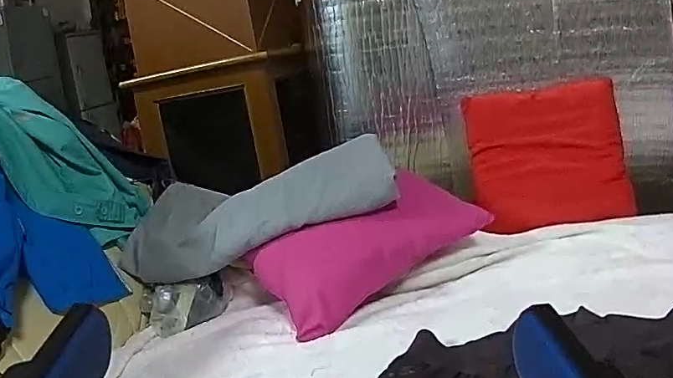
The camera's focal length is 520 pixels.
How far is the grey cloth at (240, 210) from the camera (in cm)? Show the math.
Real size ~ 54.1 cm
Edge pixels: (120, 257), (385, 154)
Size in the image = sqrt((385 - 120)**2 + (257 - 154)**2) = 284 px
Distance from the camera = focal length * real size / size in the image = 520 * 54.1 / 284 = 99.1 cm
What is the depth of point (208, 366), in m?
0.75
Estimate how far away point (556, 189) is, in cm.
106.9
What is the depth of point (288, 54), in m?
1.35
